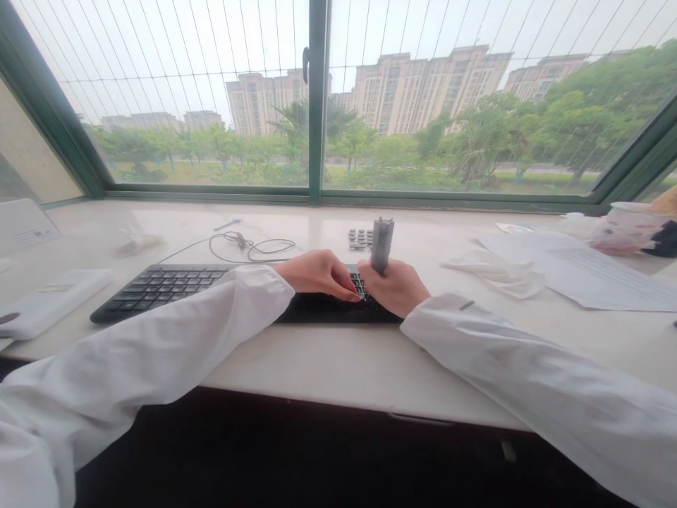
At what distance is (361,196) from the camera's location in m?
0.80

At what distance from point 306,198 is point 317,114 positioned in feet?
1.04

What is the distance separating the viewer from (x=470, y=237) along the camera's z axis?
584 millimetres

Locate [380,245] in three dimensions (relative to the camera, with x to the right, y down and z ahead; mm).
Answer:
(49, -14, 269)

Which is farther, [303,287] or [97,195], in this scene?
[97,195]

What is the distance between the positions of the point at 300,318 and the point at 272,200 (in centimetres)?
67.6

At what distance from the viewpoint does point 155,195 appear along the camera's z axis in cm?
82.1

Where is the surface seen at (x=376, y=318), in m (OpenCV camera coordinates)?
(0.051, 0.115, 0.307)

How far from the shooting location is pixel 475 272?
0.41 m

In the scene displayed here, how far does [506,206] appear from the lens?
0.84 metres

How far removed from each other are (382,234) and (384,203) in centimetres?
62.5

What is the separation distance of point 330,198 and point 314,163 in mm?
163

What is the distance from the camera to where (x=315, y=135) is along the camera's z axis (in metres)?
0.65

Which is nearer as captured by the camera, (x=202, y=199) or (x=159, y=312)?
(x=159, y=312)

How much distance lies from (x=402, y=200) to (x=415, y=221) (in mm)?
176

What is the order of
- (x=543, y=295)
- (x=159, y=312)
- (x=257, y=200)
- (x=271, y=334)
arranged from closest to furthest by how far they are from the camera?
(x=159, y=312), (x=271, y=334), (x=543, y=295), (x=257, y=200)

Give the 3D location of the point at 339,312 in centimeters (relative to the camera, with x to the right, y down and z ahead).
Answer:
(0.0, 10.5, 30.1)

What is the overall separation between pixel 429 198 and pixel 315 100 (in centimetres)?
54.3

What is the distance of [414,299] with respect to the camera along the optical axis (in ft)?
0.87

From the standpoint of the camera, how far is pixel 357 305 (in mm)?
306

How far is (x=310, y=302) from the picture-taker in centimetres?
29.4

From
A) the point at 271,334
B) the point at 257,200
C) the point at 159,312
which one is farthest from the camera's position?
the point at 257,200

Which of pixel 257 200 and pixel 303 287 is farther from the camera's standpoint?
pixel 257 200
